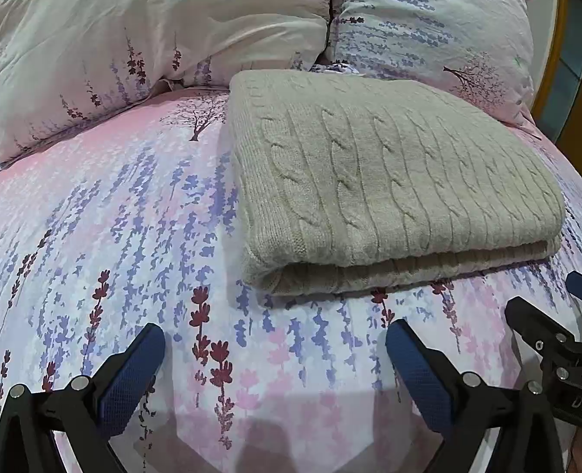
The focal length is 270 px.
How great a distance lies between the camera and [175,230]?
0.14 meters

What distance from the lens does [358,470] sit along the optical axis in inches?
2.80

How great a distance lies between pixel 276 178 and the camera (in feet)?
0.34

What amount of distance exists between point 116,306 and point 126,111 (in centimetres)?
27.4

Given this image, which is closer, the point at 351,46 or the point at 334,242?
the point at 334,242

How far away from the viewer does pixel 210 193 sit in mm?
165

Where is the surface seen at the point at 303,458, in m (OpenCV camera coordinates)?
(0.006, 0.083, 0.075)

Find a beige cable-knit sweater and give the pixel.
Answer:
(390, 175)

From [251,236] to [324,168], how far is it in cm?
4.2

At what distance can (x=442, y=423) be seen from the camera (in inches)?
2.14

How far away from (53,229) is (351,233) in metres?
0.21

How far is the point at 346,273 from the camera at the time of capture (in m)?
0.11

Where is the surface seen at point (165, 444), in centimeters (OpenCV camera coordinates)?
(-4.9, 8.3, 7.4)

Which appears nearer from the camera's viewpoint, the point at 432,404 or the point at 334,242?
the point at 432,404

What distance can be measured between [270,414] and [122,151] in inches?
9.80

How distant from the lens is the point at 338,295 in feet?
0.40

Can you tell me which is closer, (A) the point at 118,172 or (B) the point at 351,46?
(A) the point at 118,172

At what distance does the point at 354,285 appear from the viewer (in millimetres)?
117
